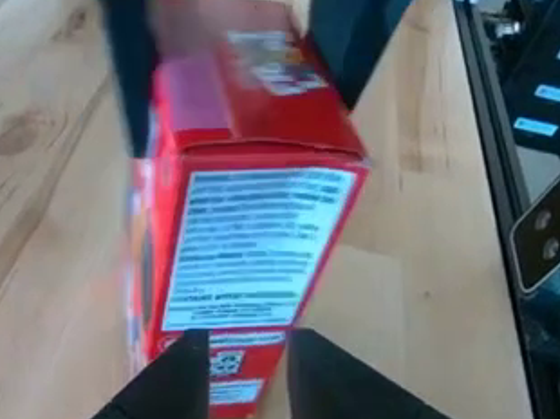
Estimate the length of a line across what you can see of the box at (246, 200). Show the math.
Physical size ~ 13.0 cm
Endpoints: (220, 416), (270, 2)
Size in pixels = sqrt((270 - 220)**2 + (416 - 2)**2) = 417 px
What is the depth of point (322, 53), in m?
0.150
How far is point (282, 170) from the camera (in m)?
0.121
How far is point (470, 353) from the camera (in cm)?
24.5
